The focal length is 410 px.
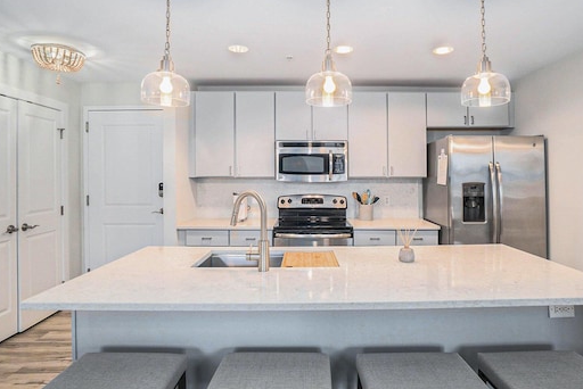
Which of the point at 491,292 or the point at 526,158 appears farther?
the point at 526,158

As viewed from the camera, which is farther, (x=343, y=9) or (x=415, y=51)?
(x=415, y=51)

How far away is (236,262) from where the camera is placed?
2.34 m

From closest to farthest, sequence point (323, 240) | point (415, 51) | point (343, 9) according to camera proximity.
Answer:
point (343, 9)
point (415, 51)
point (323, 240)

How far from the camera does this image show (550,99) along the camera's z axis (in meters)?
3.27

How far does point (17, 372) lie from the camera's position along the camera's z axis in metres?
2.90

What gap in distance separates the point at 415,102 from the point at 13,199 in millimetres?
3586

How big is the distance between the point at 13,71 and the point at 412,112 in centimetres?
346

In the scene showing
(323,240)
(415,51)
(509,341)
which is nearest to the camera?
(509,341)

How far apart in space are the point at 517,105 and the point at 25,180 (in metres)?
4.49

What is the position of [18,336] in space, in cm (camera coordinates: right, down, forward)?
(-222, 115, 355)

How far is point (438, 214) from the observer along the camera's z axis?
3680mm

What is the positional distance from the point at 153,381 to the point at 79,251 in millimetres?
3339

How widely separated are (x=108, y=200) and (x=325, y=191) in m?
2.19

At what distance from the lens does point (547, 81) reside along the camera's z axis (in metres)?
3.31

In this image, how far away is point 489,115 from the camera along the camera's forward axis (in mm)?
3837

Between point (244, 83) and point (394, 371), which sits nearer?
point (394, 371)

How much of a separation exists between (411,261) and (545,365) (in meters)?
0.71

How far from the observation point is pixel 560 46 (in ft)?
9.23

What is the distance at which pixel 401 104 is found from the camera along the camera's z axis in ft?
12.7

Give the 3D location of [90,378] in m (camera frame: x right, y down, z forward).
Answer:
(-0.66, 0.61, 1.43)

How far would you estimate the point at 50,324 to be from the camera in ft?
12.4

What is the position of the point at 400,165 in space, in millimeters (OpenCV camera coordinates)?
(1067, -286, 3908)
